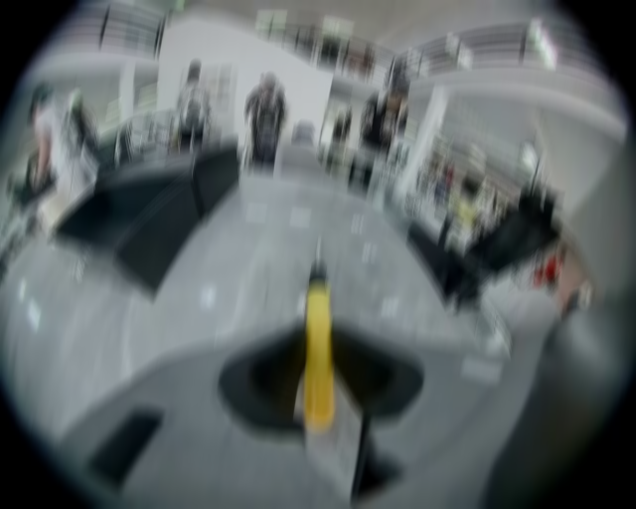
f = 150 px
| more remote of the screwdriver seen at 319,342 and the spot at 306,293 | the spot at 306,293 |
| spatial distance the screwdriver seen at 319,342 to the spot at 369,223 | 210 mm |
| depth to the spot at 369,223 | 251 mm |
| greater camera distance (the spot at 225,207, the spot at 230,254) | the spot at 225,207 |
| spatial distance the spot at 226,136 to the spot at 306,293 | 3764 mm |
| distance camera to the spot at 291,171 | 619 mm |
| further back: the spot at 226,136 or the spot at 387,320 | the spot at 226,136 |
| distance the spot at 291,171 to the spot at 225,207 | 505 mm |
